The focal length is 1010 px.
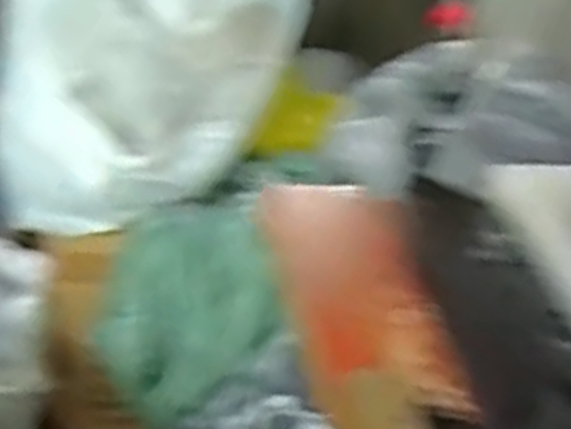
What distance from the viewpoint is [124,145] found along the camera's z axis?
1.553 metres

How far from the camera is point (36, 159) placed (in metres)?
1.730

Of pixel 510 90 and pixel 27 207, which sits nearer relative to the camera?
pixel 510 90

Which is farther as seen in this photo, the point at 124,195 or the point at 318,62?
the point at 318,62

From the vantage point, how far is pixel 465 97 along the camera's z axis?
124.9 cm

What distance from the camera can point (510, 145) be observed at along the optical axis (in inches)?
48.22

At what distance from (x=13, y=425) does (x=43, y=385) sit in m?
0.088

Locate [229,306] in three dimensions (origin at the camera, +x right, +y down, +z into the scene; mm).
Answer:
(-95, 154, 1696)

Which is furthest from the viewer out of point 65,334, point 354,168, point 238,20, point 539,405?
point 65,334

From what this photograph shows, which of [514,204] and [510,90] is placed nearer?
[514,204]

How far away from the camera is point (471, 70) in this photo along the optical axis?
4.105 ft

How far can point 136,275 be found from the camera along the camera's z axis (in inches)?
65.59

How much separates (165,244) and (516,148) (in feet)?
2.127

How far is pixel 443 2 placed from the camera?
1.654 metres

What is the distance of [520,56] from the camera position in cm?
123.8

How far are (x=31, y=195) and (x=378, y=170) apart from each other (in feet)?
2.586

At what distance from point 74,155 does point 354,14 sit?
1.866 ft

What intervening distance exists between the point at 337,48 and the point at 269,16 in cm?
35.0

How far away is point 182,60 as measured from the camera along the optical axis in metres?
1.514

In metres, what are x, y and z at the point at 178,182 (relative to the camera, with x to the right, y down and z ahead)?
(-0.168, -0.050, 1.570)

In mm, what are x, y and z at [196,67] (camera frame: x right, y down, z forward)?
(-136, -226, 1531)

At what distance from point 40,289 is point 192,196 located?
0.329m

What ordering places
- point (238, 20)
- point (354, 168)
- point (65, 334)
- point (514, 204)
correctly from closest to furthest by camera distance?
point (514, 204) → point (354, 168) → point (238, 20) → point (65, 334)
